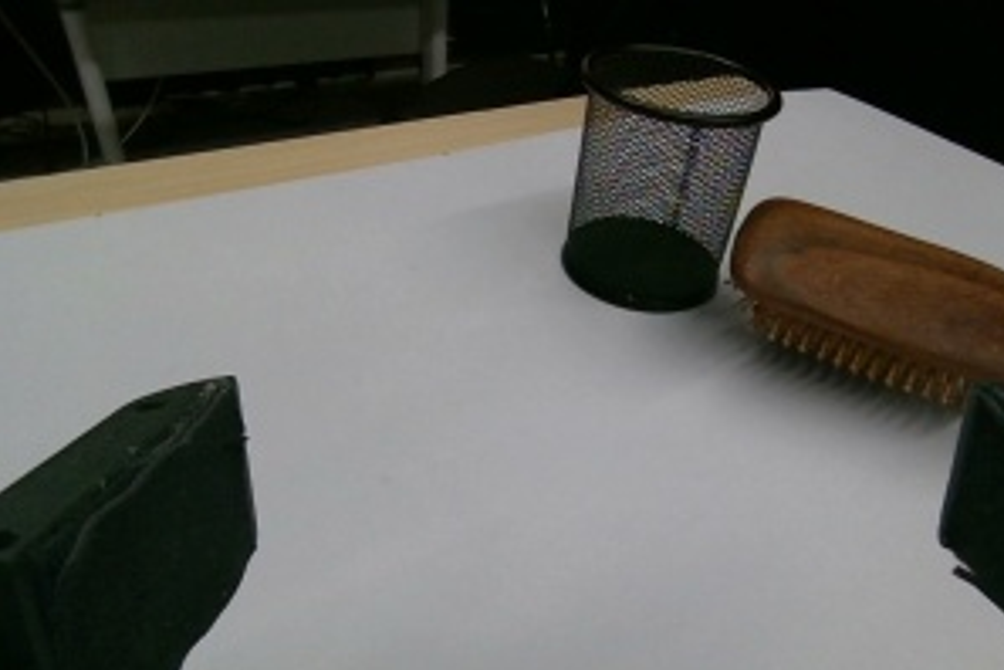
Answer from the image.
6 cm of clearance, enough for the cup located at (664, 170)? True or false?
False
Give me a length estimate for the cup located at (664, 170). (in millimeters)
126 mm
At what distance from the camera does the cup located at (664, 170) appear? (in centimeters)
31.4 cm
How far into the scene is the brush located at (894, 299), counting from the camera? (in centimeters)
29.6 cm
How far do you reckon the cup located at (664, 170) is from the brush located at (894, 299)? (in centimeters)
10.8 cm
